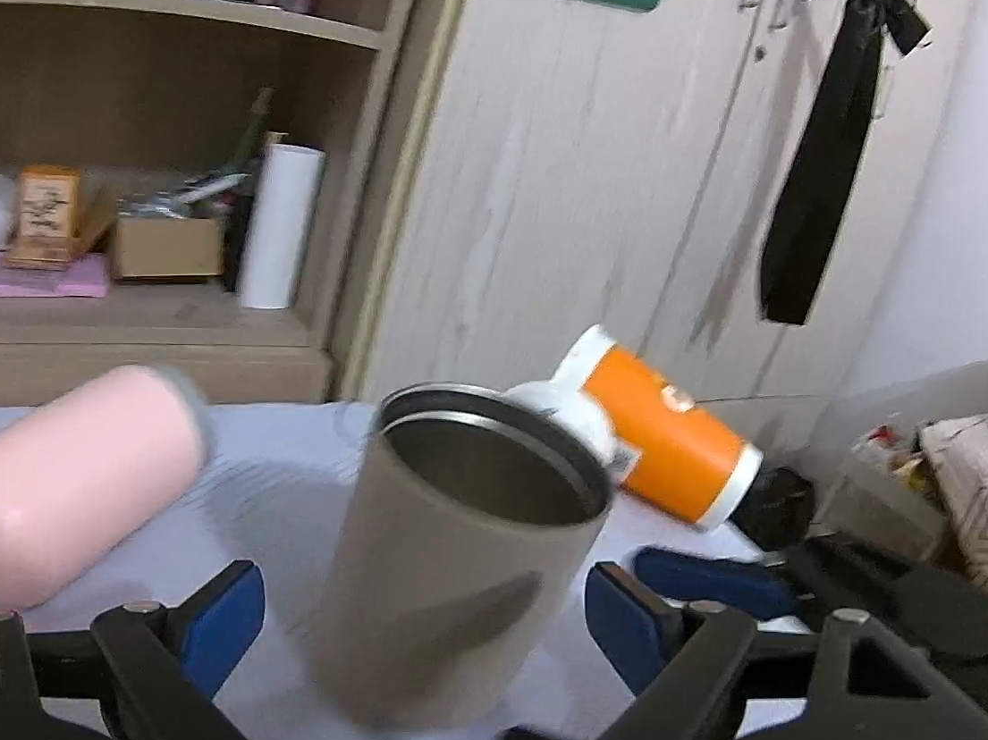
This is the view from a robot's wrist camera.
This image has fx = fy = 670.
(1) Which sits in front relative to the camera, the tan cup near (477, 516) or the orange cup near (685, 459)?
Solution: The tan cup is in front.
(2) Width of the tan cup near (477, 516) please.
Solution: I'd say 69 millimetres.
